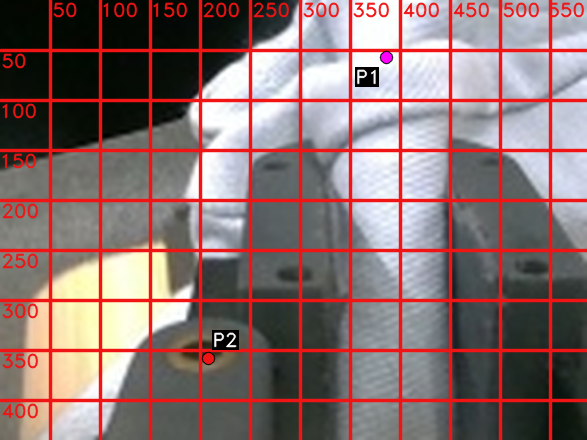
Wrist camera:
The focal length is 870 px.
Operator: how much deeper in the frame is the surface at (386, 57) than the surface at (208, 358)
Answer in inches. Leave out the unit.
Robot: 1.4
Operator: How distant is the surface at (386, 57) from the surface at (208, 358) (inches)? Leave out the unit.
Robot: 2.0
